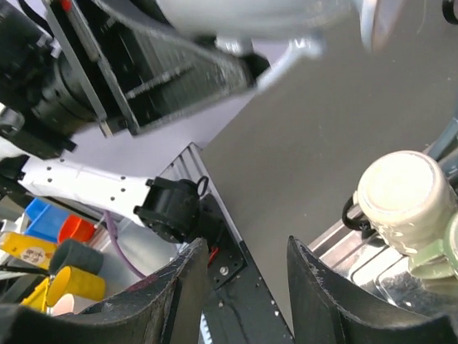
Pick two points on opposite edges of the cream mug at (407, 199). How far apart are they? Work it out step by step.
Actual size ≈ 8.0 cm
Edge pixels: (370, 224), (444, 175)
Size in the image = √((444 - 370)² + (224 - 175)²) = 89 px
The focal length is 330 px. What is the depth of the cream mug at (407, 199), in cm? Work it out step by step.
Depth = focal length × actual size / size in the image = 330 × 8.0 / 89 = 29.7 cm
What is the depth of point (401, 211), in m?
0.301
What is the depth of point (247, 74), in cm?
16.5
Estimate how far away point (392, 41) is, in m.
0.537
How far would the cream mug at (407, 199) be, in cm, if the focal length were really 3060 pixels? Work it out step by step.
Depth = focal length × actual size / size in the image = 3060 × 8.0 / 89 = 275.1 cm
